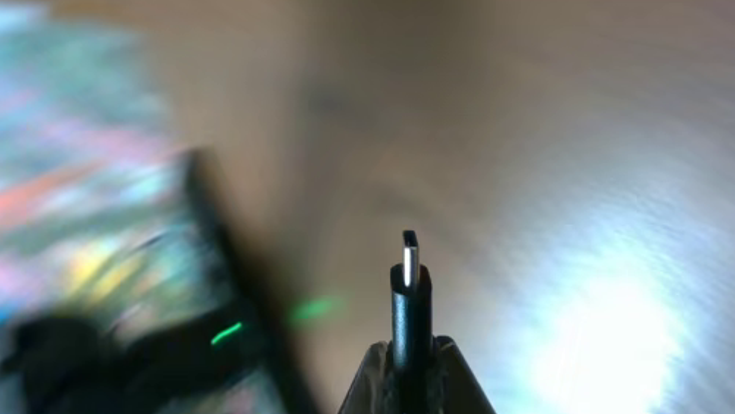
1. which of pixel <194, 41> and pixel <383, 254> does the camera see from farther away
Return JSON.
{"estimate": "pixel <194, 41>"}
2. Would you say pixel <693, 339> or pixel <276, 270> is farther from the camera? Return JSON.
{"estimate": "pixel <276, 270>"}
3. What's the camera's distance to pixel <635, 257>? In m, please. Return JSON.
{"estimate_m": 0.151}
4. quick check: pixel <326, 102> or pixel <628, 132> closer to cam? Return JSON.
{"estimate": "pixel <628, 132>"}
